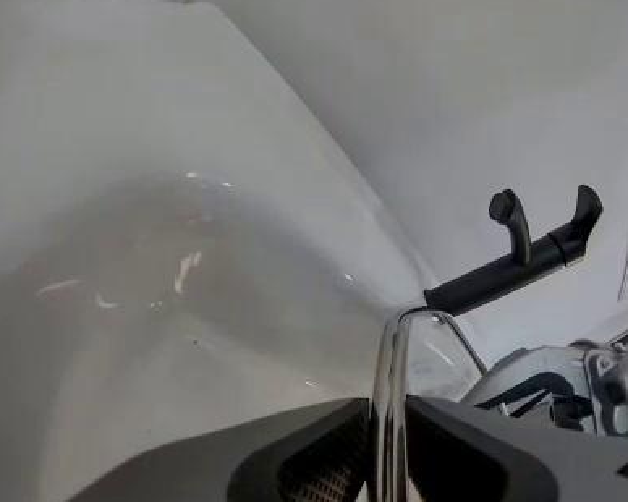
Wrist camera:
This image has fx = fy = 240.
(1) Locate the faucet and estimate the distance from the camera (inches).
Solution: column 521, row 256, 7 inches
